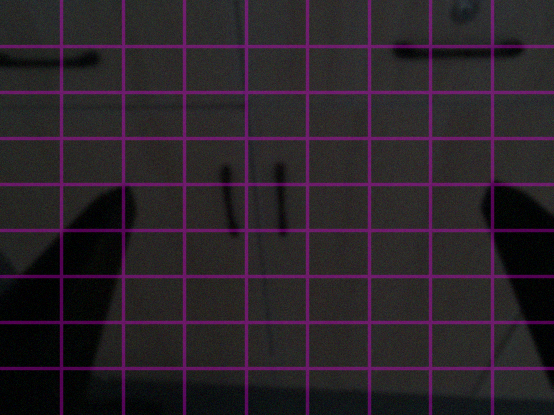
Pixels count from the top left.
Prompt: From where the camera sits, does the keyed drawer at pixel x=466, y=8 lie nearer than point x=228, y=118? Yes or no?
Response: yes

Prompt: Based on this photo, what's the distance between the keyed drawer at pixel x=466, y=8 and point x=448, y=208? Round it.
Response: 26 centimetres

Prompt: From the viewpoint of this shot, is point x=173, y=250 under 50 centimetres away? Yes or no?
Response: no

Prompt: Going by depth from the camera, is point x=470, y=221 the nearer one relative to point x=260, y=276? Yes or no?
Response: yes

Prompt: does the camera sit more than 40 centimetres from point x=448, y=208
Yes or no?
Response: yes

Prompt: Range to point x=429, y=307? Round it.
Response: 75 centimetres

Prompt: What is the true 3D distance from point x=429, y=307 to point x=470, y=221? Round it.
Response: 21 centimetres

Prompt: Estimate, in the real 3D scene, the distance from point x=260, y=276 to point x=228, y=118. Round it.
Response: 31 centimetres

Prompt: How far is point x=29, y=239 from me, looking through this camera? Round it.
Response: 71 centimetres

